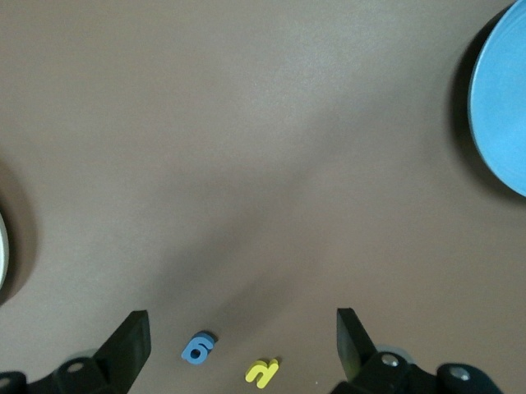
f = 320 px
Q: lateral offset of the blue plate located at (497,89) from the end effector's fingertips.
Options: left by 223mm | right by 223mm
right by 223mm
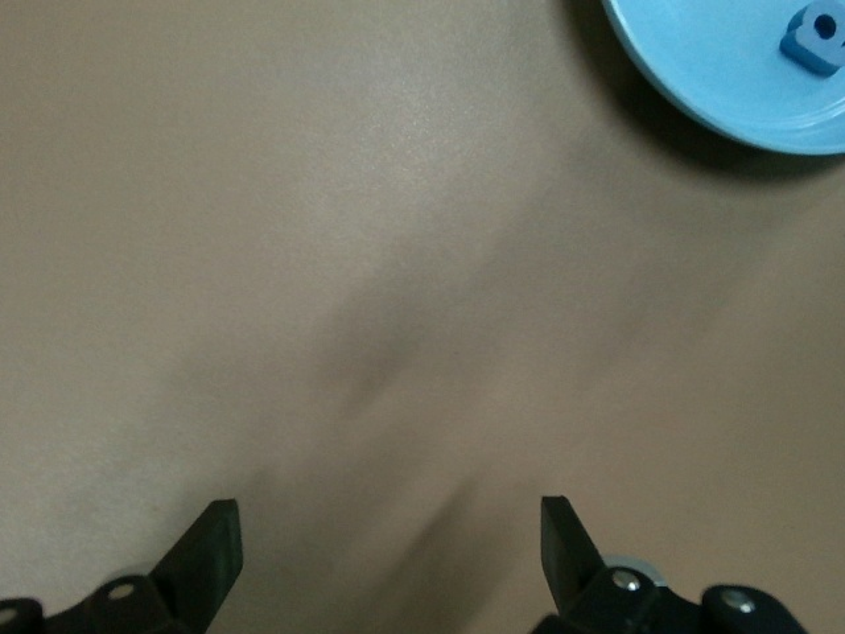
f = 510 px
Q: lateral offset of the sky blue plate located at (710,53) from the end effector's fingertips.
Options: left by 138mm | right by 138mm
right by 138mm
